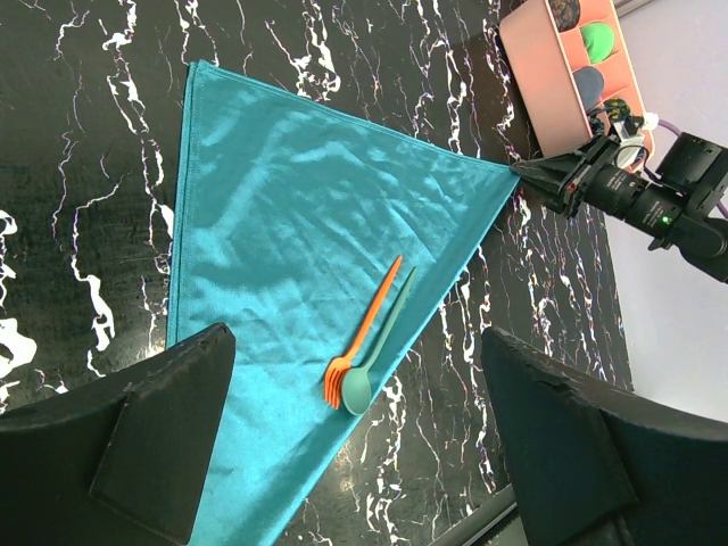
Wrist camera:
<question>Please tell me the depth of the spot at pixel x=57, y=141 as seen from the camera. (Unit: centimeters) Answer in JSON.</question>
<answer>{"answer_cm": 30.1}</answer>
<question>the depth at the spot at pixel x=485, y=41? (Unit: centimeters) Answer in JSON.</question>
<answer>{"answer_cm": 63.3}</answer>
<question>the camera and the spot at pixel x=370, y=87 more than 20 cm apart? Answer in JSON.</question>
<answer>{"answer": true}</answer>
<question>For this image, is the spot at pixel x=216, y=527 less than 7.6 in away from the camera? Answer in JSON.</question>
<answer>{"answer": false}</answer>
